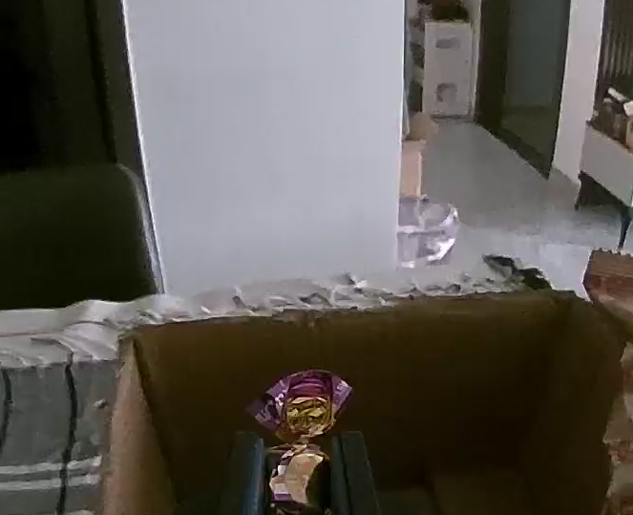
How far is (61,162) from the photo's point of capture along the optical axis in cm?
140.7

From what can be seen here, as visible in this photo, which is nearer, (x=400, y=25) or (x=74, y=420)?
(x=74, y=420)

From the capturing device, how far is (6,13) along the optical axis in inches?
47.64

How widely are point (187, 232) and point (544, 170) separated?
2.004 m

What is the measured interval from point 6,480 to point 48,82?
119.6 cm

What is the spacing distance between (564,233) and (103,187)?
2.029m

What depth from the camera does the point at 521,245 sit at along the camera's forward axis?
6.965ft

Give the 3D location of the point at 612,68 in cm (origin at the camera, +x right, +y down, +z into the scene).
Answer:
(122.4, -79.9, 212.9)

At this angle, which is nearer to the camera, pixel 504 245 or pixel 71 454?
pixel 71 454

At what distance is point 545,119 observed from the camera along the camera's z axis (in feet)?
9.075

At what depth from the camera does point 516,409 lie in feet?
1.054

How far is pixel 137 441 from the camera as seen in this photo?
240 millimetres

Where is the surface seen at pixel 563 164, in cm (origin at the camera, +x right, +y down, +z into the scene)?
(113.8, -43.9, 252.2)

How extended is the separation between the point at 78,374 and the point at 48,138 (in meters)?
1.120

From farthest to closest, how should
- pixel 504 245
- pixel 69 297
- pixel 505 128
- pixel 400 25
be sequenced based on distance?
pixel 505 128, pixel 504 245, pixel 400 25, pixel 69 297

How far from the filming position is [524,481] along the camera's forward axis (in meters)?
0.337

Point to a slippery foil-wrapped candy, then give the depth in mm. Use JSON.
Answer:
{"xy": [299, 474], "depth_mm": 119}

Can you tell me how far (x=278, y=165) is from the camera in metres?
1.337
